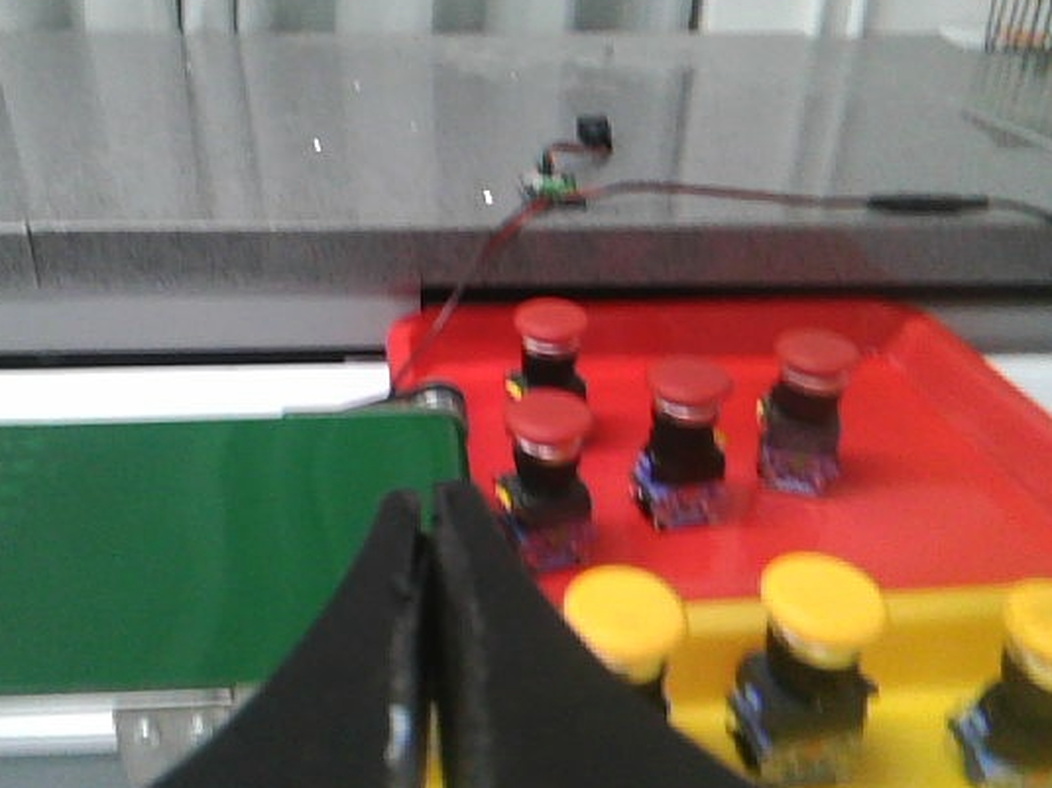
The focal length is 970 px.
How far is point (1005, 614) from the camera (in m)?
0.306
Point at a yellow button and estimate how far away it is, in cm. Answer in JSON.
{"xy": [626, 614], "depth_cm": 29.8}
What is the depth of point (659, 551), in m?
0.437
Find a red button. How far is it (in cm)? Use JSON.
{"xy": [551, 417], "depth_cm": 39.9}
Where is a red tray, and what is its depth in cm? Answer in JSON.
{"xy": [944, 496], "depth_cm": 47.8}
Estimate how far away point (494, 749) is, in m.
0.064
